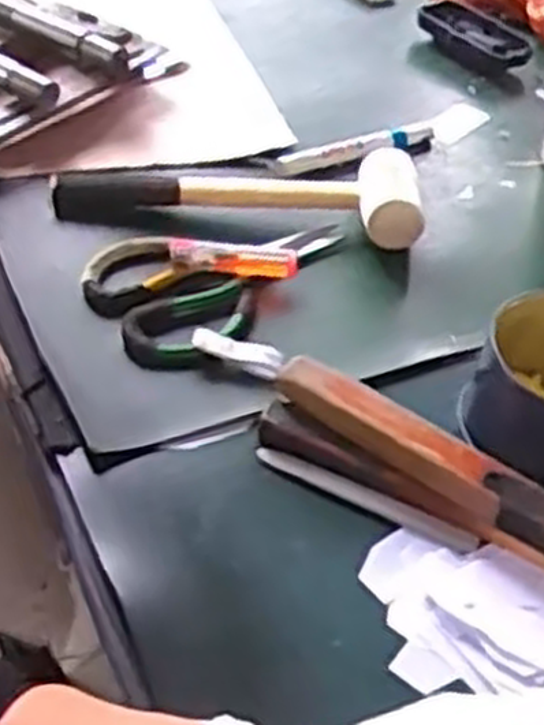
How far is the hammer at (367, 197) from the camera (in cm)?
75.1
